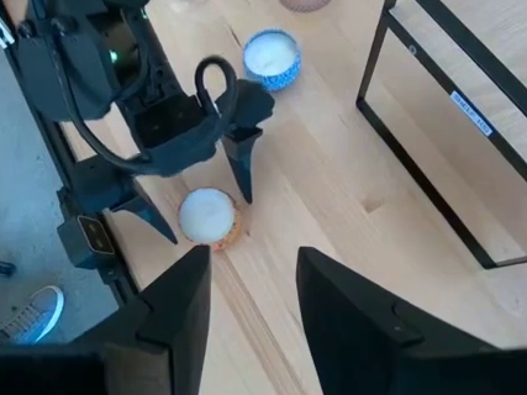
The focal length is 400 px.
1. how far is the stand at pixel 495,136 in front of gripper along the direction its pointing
About 15.7 centimetres
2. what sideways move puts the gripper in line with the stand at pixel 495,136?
16.5 centimetres to the right
